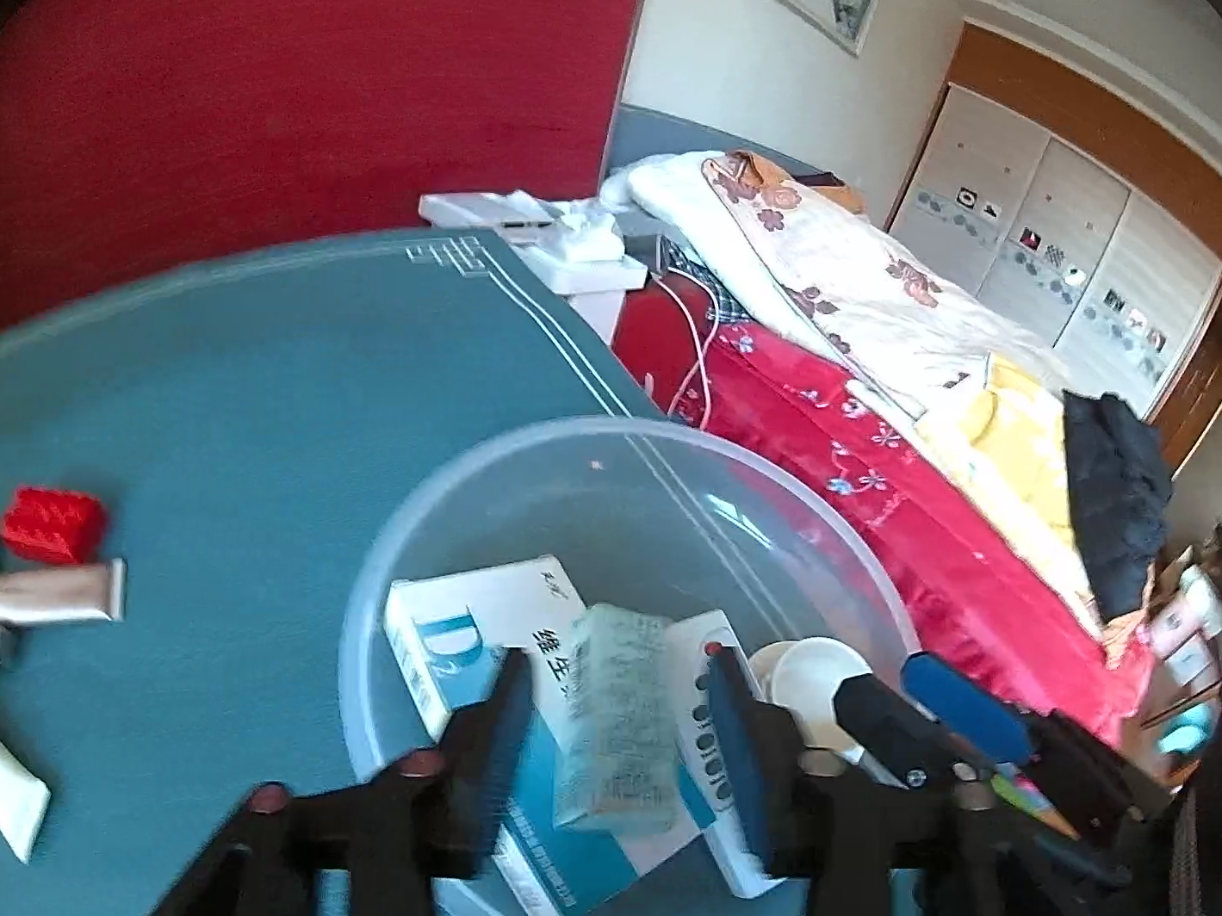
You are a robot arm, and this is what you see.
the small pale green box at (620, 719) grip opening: 3.6 cm
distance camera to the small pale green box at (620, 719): 13.9 cm
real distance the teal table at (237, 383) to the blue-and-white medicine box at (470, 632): 23.5 cm
